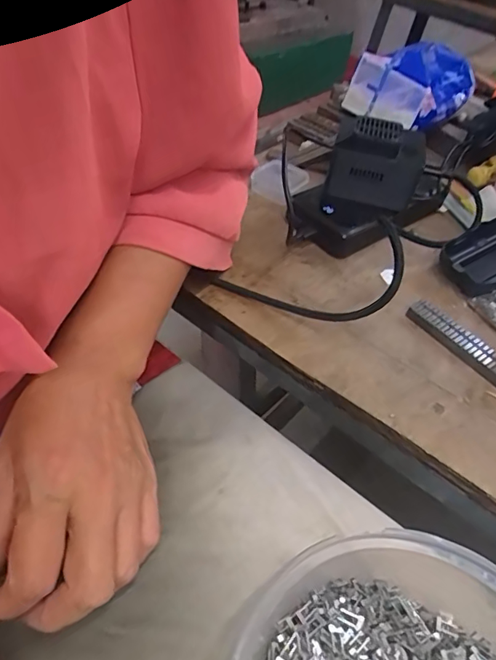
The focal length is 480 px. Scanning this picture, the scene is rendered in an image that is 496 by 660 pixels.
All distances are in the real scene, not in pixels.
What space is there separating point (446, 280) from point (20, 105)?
0.334 metres

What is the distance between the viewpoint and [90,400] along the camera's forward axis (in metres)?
0.240

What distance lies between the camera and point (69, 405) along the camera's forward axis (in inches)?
9.06

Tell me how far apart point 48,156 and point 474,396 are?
0.284 m

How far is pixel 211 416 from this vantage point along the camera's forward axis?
31.9 centimetres

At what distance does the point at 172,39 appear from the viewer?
0.738 ft

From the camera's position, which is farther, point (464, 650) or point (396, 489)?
point (396, 489)

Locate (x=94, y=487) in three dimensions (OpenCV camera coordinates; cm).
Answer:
(-6.8, 6.9, 21.0)

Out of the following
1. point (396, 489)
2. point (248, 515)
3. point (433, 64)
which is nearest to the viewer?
point (248, 515)

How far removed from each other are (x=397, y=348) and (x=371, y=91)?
307 mm

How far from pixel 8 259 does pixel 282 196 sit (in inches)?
12.94

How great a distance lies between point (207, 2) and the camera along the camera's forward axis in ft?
0.706

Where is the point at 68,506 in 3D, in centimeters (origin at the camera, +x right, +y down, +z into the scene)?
(-7.6, 7.5, 20.2)

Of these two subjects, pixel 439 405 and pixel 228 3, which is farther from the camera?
pixel 439 405

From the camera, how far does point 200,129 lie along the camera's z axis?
0.876 ft

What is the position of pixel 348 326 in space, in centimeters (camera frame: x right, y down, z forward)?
(7.4, -0.3, 35.0)

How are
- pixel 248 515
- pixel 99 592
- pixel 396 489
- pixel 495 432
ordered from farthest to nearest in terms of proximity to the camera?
pixel 396 489 > pixel 495 432 > pixel 248 515 > pixel 99 592

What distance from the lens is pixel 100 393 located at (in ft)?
0.809

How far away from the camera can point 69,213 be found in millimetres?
205

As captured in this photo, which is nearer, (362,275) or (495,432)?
(495,432)

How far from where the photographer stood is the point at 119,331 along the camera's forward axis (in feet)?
0.886

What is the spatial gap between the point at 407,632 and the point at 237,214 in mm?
251

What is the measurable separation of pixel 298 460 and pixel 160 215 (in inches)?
7.01
